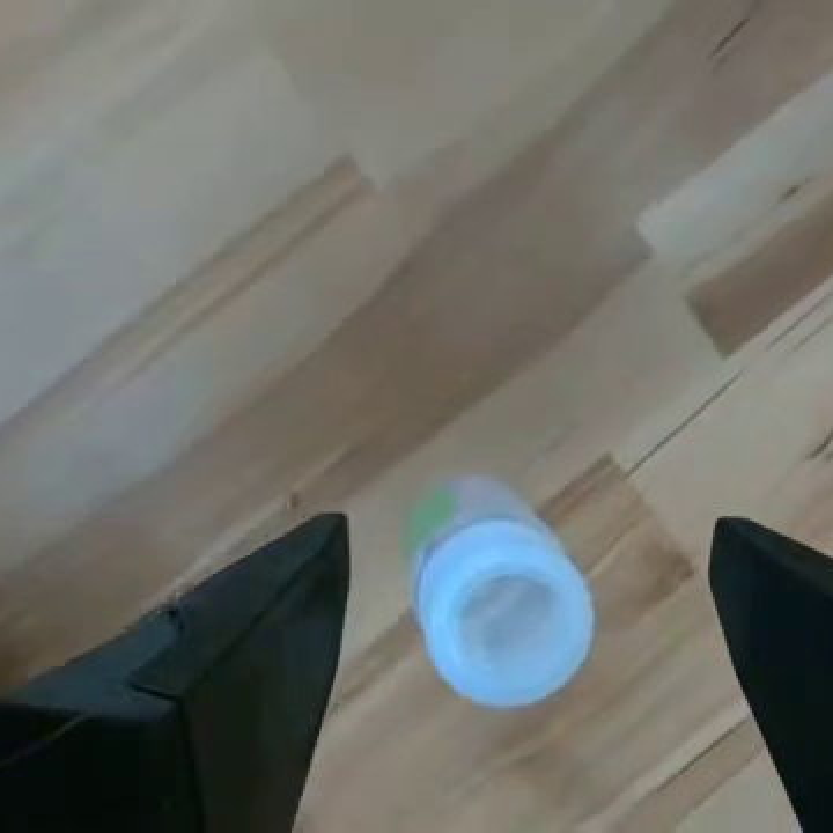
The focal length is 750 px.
Prompt: Tell me if the white cap at (505, 609) is wider than 2 centimetres. Write 1 for yes and 0 for no.
Response: 1

Prompt: What's the camera depth reading for the white cap at (505, 609)? Round it.
Response: The distance from the camera to the white cap at (505, 609) is 14 centimetres.

